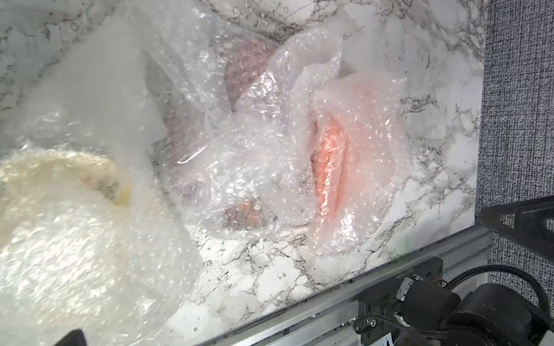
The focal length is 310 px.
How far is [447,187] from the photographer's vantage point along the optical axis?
0.548 metres

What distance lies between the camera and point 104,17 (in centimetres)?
20.6

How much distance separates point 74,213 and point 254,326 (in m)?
0.222

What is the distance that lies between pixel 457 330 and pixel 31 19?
49.0cm

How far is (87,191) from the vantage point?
0.167 m

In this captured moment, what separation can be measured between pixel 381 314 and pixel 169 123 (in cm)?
36.5

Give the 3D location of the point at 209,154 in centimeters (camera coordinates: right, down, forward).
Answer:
(-5.0, -1.3, 22.2)

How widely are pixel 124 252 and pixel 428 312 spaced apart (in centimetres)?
39.1

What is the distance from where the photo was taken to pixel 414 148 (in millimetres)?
473

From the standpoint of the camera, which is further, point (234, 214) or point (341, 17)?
point (341, 17)

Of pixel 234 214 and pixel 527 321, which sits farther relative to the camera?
pixel 527 321

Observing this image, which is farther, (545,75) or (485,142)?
(485,142)

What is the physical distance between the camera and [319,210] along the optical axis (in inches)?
13.35

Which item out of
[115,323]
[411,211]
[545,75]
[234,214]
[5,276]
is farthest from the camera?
[545,75]

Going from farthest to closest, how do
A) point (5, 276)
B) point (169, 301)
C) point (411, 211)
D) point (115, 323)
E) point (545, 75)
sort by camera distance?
point (545, 75) → point (411, 211) → point (169, 301) → point (115, 323) → point (5, 276)

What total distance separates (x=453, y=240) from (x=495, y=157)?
0.654 ft

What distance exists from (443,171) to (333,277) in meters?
0.269

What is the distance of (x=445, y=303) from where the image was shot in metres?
0.419

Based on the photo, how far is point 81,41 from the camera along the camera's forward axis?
0.198 meters

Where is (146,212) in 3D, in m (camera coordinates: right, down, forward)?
(-0.088, 0.025, 0.198)

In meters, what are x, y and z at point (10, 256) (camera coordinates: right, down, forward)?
(-0.138, 0.041, 0.143)

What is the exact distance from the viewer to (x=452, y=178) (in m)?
0.556

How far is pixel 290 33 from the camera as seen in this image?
0.314 m
